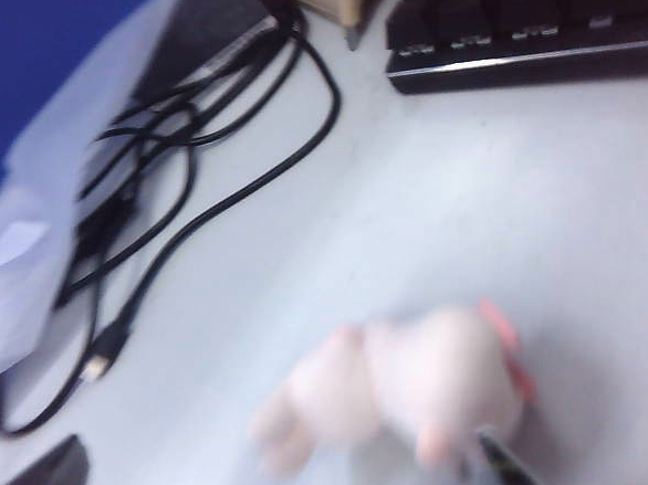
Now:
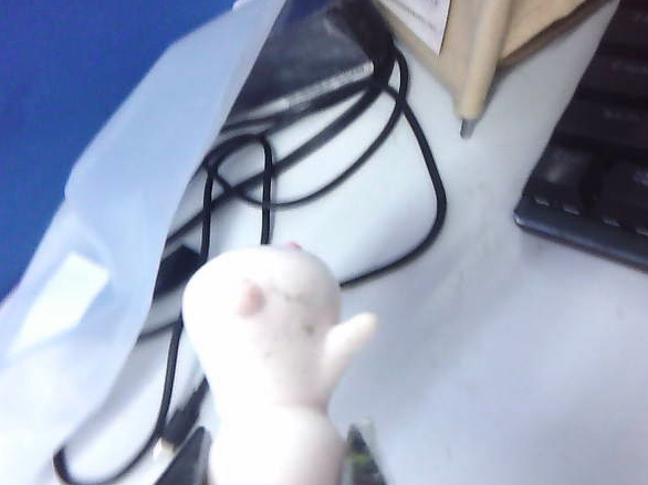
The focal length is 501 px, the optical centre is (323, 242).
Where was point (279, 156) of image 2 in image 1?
[202, 109]
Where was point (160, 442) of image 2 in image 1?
[91, 363]
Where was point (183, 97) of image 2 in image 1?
[105, 61]
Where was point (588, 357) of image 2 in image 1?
[463, 166]
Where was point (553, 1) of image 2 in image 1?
out of view
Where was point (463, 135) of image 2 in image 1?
[351, 49]
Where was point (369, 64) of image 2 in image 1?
[271, 18]
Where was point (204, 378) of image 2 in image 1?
[135, 293]
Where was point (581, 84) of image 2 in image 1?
out of view
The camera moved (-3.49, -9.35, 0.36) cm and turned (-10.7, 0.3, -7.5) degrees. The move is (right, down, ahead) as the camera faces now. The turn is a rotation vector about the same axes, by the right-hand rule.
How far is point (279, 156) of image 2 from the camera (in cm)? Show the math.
In image 1: (202, 109)
Lens distortion: small
Without the rotation = (202, 109) rotated by (10.7, -0.3, 7.5) degrees = (216, -14)
Shift in y = -14 - 156 = -170 px
Pixels from centre = -14 - 242 = -256 px
Depth = (focal length · move down - pixels from centre · move ahead) / shift = (501 · (-9.35) - (-256) · 0.36) / (-170) = (-4684.35 - (-92.16)) / (-170) = -4592.19 / (-170) = 27.0 cm
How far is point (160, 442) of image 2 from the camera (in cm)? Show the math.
In image 1: (91, 363)
Lens distortion: small
Without the rotation = (91, 363) rotated by (10.7, -0.3, 7.5) degrees = (85, 237)
Shift in y = 237 - 442 = -205 px
Pixels from centre = 237 - 242 = -5 px
Depth = (focal length · move down - pixels from centre · move ahead) / shift = (501 · (-9.35) - (-5) · 0.36) / (-205) = (-4684.35 - (-1.8)) / (-205) = -4682.55 / (-205) = 22.8 cm
